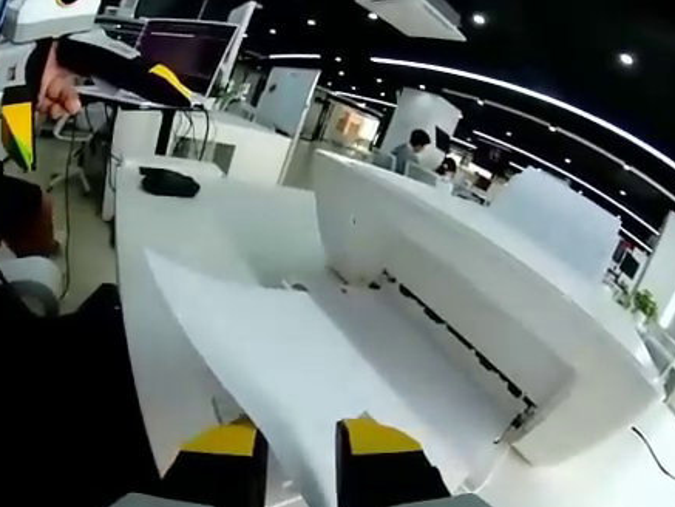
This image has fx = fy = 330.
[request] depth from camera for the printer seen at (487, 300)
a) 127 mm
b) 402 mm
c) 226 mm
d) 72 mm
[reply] c
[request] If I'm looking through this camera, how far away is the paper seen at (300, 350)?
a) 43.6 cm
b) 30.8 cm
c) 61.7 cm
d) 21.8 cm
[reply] d
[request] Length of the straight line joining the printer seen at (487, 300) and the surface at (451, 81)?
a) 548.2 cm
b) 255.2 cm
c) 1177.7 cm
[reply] a
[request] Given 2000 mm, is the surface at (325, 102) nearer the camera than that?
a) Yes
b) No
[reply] b
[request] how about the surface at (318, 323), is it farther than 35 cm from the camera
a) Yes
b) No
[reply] b
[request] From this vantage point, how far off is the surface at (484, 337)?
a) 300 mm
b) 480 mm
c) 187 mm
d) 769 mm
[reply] a
